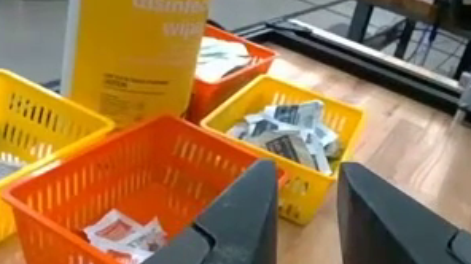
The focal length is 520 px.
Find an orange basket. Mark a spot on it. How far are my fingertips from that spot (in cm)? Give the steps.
Where the fingertips would meet: at (310, 194), depth ≈ 11.0 cm
Orange basket: at (158, 170), depth ≈ 39.9 cm
Forward = object depth − fingertip depth = 39.9 − 11.0 = 28.9 cm
Right of the fingertips ≈ -9.1 cm
Down from the fingertips ≈ 3.2 cm
Straight-line distance = √(forward² + right² + down²) = √(28.9² + (-9.1)² + 3.2²) = 30.5 cm
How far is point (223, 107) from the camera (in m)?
0.430
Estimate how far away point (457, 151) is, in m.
0.576
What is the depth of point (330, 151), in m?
0.442
